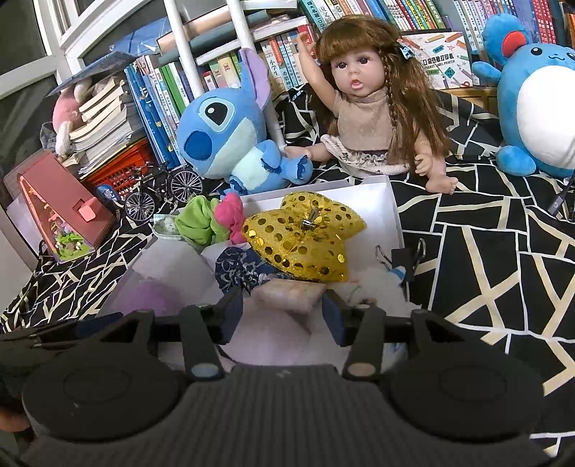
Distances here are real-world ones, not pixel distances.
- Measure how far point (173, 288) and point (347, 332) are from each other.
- Somewhere around 18.1 centimetres.
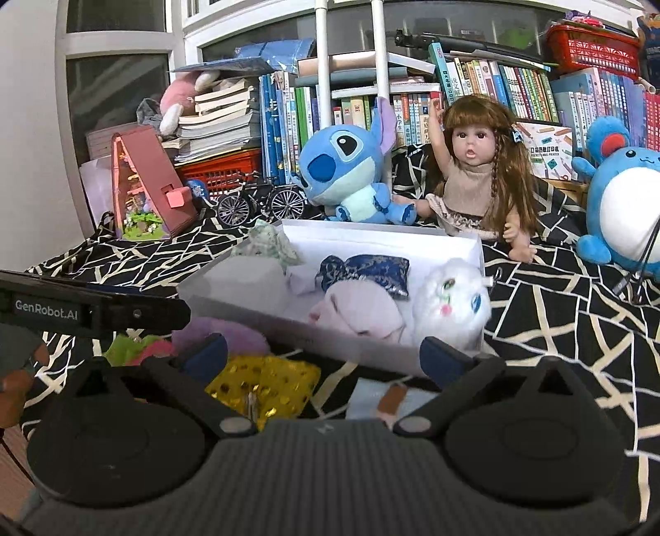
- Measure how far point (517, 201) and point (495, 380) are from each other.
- Somewhere around 37.8 centimetres.
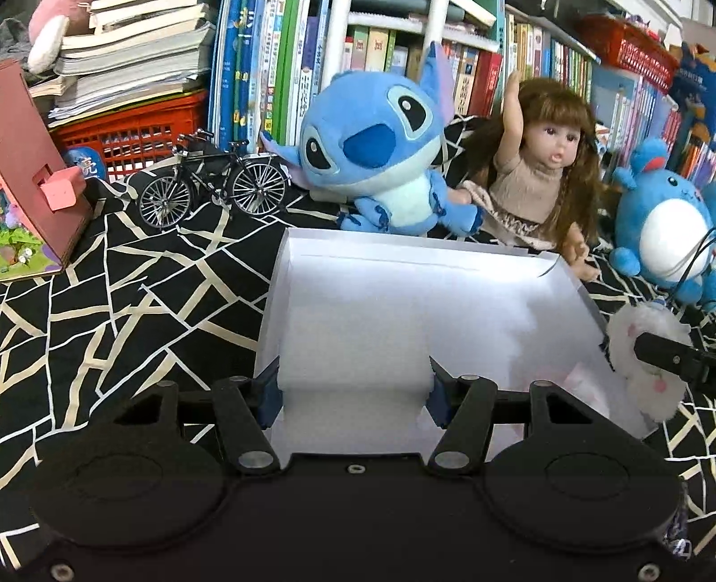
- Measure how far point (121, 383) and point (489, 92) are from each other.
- Somewhere around 50.6 centimetres.
